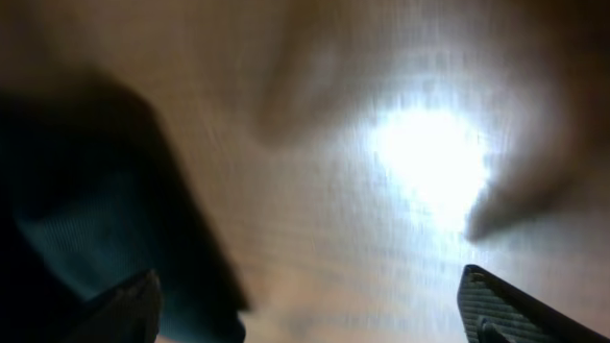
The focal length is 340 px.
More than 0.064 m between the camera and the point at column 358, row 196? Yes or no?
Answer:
Yes.
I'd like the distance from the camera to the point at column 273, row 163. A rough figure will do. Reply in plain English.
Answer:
In camera coordinates, the point at column 273, row 163 has a depth of 0.12 m.
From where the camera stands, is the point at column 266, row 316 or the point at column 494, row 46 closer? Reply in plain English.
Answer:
Of the point at column 266, row 316 and the point at column 494, row 46, the one in front from the camera's view is the point at column 494, row 46.
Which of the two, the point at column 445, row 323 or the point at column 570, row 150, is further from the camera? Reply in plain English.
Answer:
Of the point at column 445, row 323 and the point at column 570, row 150, the more remote from the camera is the point at column 445, row 323.
